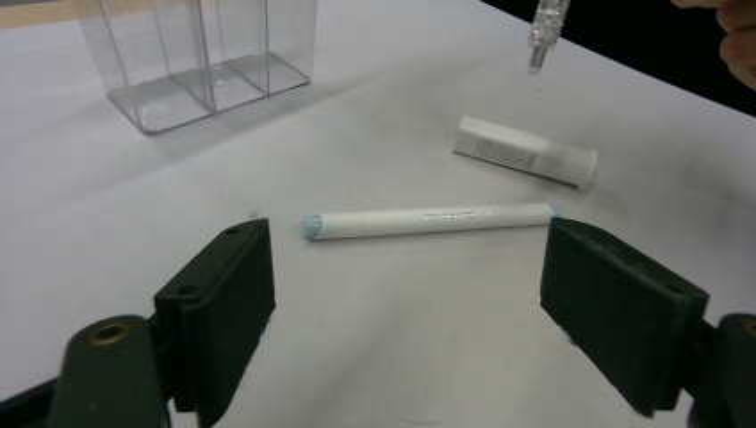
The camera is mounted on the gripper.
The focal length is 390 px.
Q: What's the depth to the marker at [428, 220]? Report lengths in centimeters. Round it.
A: About 20 centimeters from the camera.
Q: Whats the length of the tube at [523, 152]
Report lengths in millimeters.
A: 88 millimeters end to end.
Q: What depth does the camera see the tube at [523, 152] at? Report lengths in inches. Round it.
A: It's roughly 10 inches from the lens.
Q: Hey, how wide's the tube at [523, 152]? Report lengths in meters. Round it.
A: 0.02 meters wide.
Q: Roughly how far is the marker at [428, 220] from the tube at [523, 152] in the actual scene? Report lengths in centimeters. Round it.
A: My estimate is 9 centimeters.
